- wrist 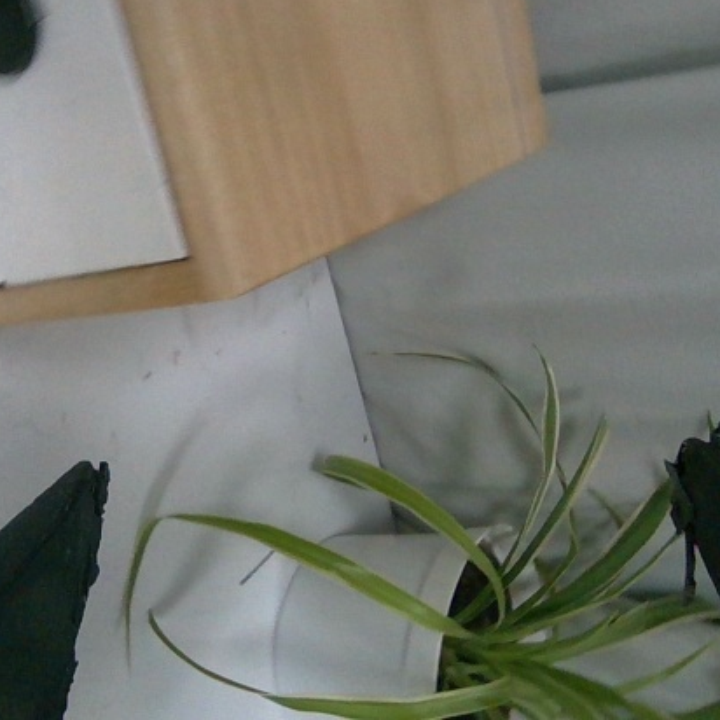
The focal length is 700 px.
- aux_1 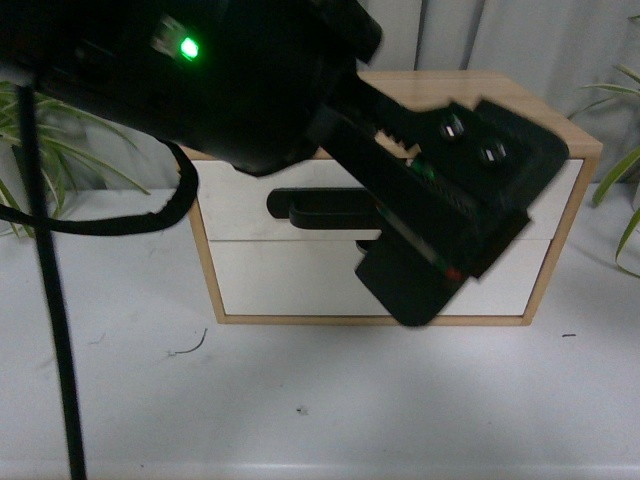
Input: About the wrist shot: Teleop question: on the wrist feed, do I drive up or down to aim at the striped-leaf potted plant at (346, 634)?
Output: Down.
